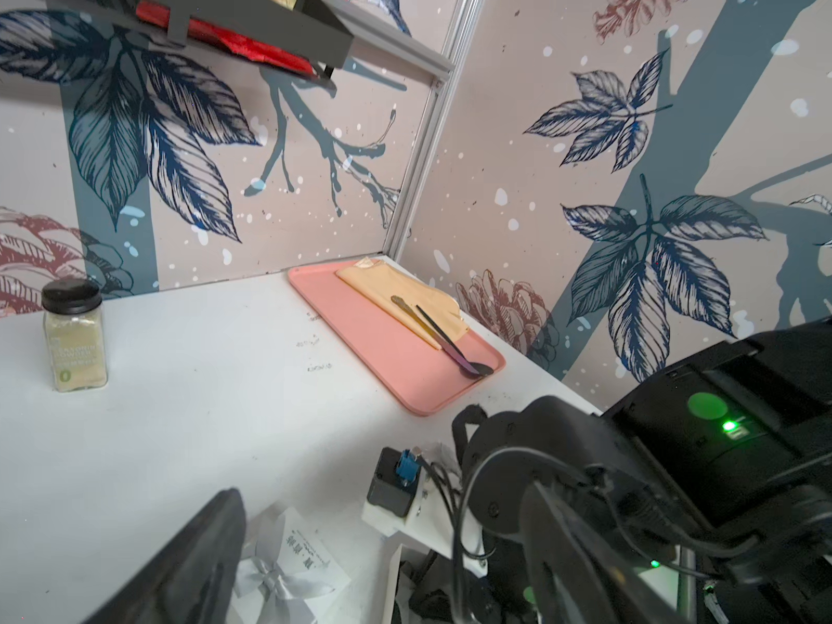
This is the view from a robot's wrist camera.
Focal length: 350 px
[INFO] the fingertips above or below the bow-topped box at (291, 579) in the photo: above
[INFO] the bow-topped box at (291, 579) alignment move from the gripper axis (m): left by 0.066; down by 0.198
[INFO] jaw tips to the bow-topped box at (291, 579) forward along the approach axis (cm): 8.3
